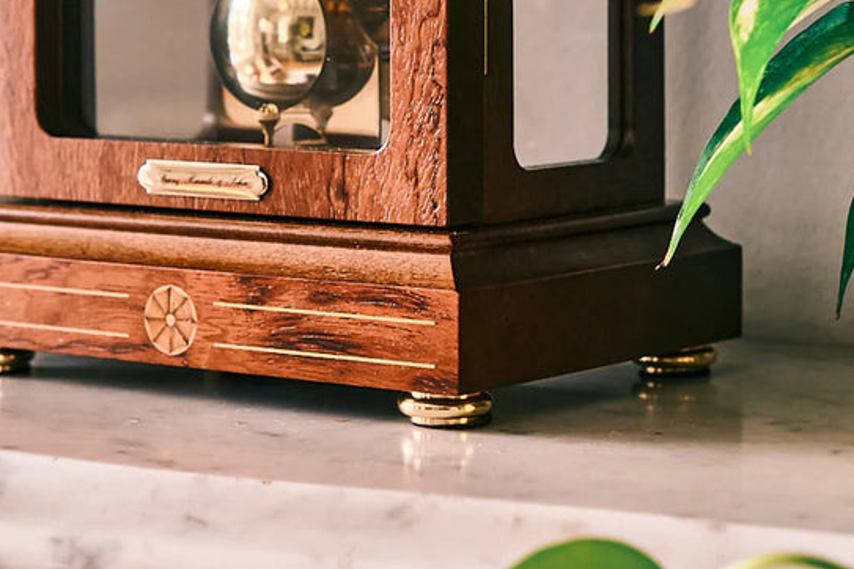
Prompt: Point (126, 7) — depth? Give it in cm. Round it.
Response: 88

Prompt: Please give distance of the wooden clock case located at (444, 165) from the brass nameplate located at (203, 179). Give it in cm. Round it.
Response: 8

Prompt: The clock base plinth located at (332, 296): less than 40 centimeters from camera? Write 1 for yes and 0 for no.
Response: 0

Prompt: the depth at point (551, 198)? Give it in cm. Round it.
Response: 83

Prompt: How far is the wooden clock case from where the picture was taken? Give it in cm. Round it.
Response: 79

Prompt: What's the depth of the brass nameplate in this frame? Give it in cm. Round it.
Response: 84

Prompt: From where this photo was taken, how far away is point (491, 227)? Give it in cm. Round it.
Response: 80

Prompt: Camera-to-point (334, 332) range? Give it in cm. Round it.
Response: 79

